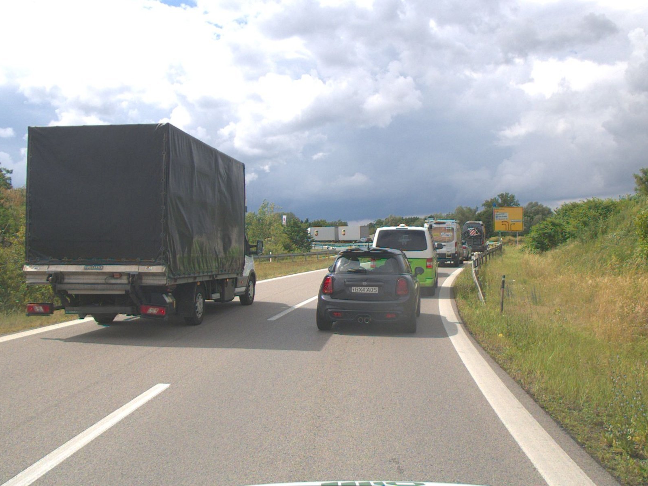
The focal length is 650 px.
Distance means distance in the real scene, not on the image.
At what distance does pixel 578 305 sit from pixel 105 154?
1106cm

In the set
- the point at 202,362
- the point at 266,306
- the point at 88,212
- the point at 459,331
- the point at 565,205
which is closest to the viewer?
the point at 202,362

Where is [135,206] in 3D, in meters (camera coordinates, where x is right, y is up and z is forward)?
(-2.81, 0.52, 9.81)

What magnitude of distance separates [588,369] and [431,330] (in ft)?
12.9

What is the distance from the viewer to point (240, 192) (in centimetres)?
1509

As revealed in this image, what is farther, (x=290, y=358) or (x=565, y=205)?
(x=565, y=205)

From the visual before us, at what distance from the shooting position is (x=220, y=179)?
512 inches

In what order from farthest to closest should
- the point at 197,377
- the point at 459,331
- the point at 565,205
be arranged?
1. the point at 565,205
2. the point at 459,331
3. the point at 197,377

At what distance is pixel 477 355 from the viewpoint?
29.5 feet

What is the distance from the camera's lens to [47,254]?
9863 millimetres

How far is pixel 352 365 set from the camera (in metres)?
8.19

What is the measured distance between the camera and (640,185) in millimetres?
73018

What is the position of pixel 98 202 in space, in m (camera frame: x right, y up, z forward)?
(-3.37, 0.57, 9.83)

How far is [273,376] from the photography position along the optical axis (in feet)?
25.2

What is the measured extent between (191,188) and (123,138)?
5.60 feet

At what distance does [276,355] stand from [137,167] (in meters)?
3.43

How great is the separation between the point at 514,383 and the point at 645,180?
7342cm

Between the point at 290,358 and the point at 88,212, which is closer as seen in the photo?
the point at 290,358

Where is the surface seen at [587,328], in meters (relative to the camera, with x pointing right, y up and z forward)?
(5.14, -1.59, 12.63)

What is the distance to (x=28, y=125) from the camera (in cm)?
1001

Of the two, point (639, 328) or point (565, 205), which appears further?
point (565, 205)

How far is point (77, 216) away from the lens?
9.81 metres

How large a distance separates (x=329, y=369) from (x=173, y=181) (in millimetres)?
4237
